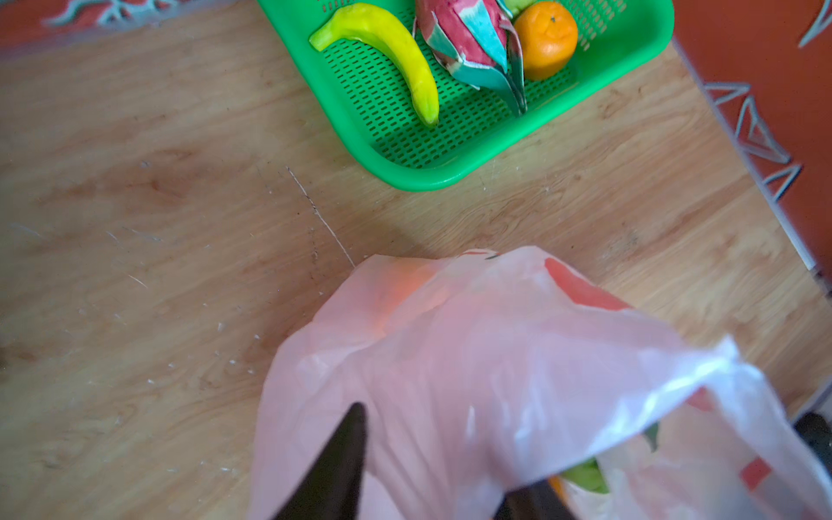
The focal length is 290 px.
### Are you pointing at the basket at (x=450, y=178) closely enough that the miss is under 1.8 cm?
no

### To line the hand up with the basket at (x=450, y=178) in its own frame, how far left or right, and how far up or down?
2.4 cm to the right, then 3.4 cm up

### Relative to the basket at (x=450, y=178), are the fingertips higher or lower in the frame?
lower

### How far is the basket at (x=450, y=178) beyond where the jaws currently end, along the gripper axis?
about 16.3 cm

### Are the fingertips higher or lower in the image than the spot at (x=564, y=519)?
higher

